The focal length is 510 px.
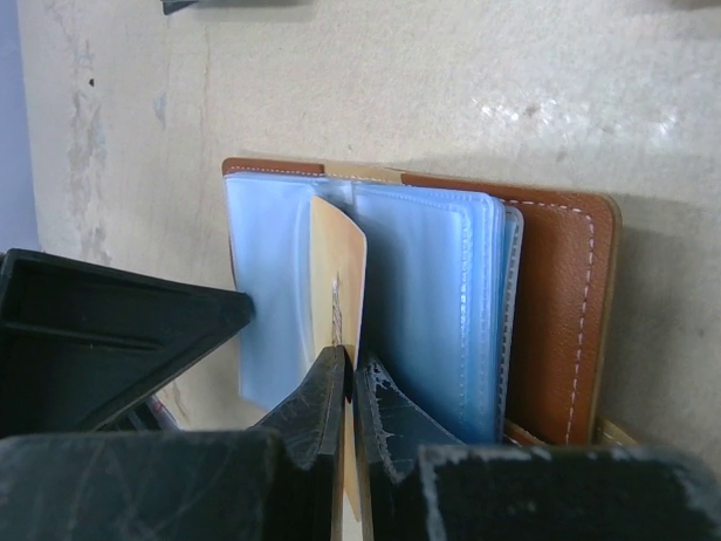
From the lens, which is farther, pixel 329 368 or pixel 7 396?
pixel 7 396

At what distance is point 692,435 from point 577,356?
0.025 metres

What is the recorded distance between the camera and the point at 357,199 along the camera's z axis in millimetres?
143

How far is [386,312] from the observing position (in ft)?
0.456

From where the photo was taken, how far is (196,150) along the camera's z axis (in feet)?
0.776

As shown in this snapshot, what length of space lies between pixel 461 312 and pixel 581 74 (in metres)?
0.056

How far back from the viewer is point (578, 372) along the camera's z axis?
0.105 meters

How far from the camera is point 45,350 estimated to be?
0.532ft

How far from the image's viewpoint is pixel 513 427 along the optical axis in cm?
11.8

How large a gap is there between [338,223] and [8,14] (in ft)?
1.948

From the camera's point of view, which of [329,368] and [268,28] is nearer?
[329,368]

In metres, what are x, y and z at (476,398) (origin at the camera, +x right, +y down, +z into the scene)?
(0.027, 0.030, 0.118)

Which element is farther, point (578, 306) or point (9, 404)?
point (9, 404)

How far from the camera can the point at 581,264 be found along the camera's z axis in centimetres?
10.2

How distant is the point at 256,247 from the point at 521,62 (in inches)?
4.56

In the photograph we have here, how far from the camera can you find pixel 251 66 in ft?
0.633

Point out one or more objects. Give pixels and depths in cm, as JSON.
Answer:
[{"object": "gold card", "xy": [337, 269], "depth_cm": 15.0}]

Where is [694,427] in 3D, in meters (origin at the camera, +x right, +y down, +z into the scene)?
(0.064, 0.030, 0.096)
